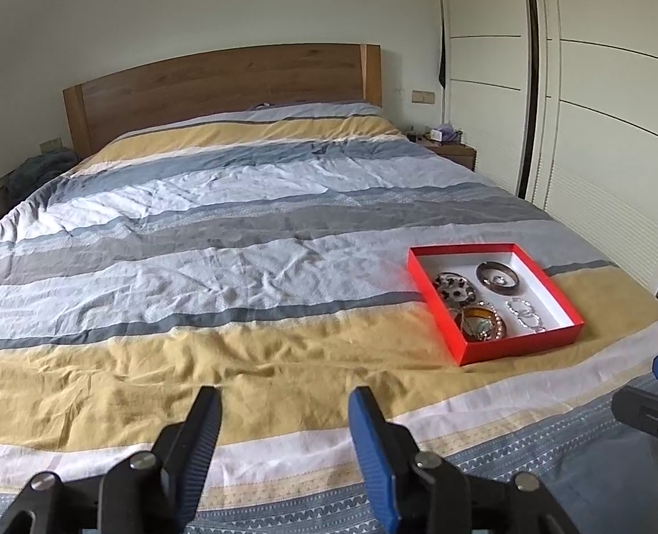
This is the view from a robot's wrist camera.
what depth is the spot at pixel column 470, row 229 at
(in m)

It's about 0.654 metres away.

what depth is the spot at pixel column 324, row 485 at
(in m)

It's about 0.235 metres away.

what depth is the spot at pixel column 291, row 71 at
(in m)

It's about 1.759 metres away.

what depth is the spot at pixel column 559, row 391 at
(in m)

It's about 0.315 metres away.

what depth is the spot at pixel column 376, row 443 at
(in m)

It's about 0.084 metres away.

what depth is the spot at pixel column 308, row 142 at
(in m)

It's about 1.393 metres away.

